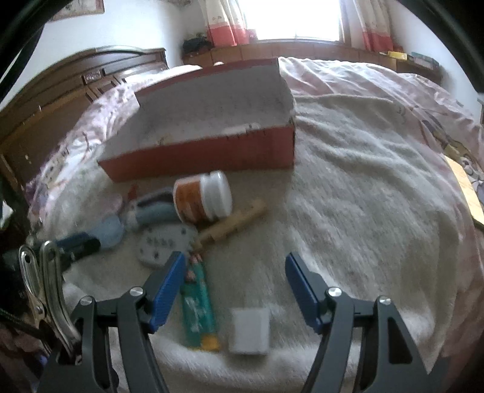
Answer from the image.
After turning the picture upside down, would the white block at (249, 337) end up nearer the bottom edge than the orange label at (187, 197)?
no

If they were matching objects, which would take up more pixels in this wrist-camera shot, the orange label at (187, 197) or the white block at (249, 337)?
the white block

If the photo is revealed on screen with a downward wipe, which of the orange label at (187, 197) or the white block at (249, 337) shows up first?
the orange label

